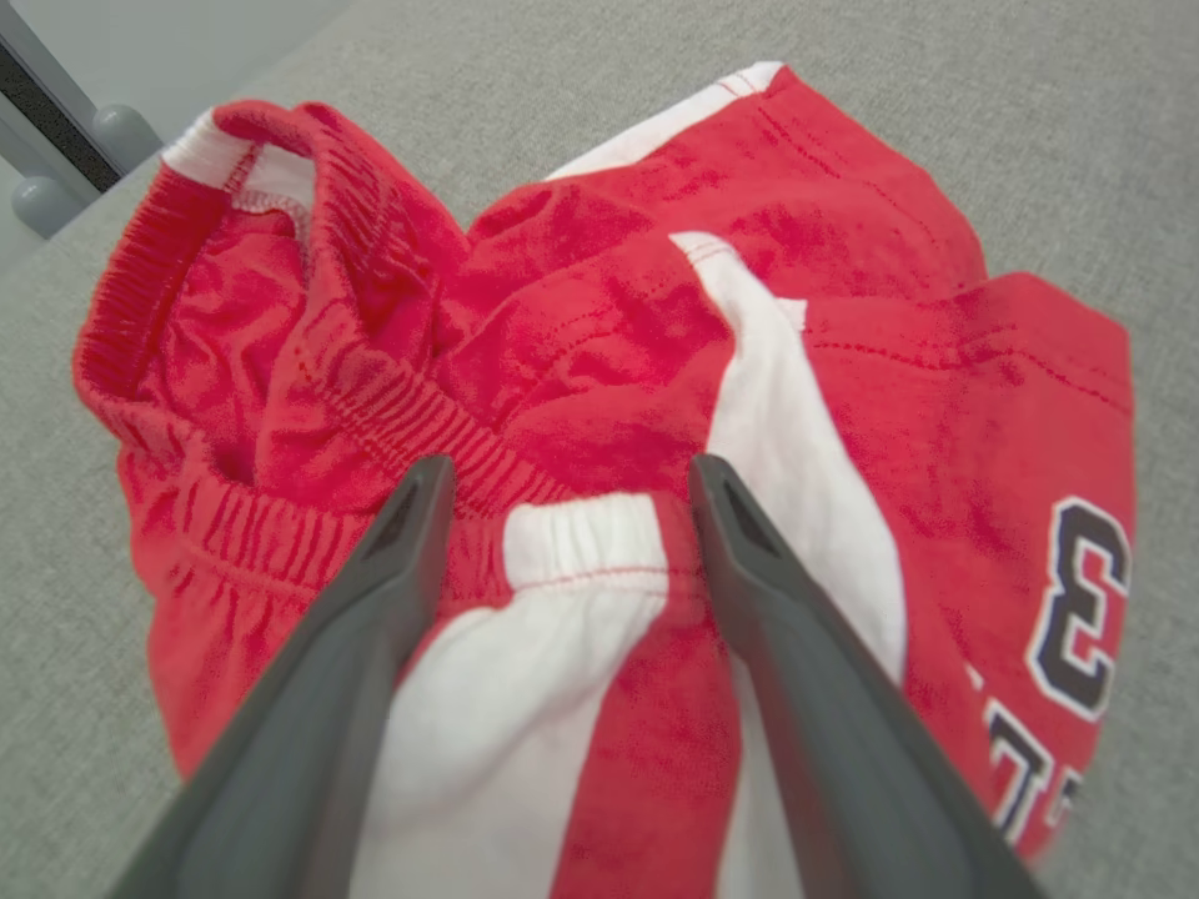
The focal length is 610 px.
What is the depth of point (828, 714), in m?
0.063
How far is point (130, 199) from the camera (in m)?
0.219
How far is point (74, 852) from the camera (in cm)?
12.1
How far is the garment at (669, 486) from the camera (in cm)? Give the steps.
Physical size: about 20.5 cm
Endpoints: (132, 526), (1130, 452)
Size in pixels = sqrt((1130 - 132)^2 + (526 - 452)^2) = 1001 px
Distance = focal length * physical size / size in pixels = 610 * 20.5 / 1001 = 12.5 cm
